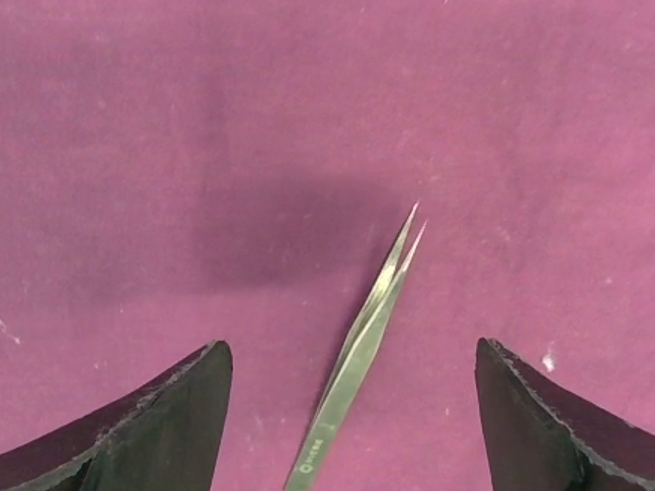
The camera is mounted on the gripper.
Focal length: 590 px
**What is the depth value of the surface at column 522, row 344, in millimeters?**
About 222 millimeters from the camera.

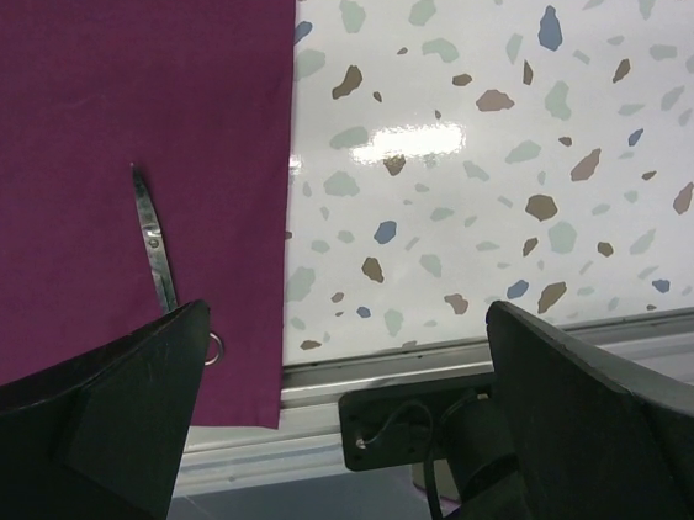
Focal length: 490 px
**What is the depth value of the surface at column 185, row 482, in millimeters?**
About 361 millimeters from the camera.

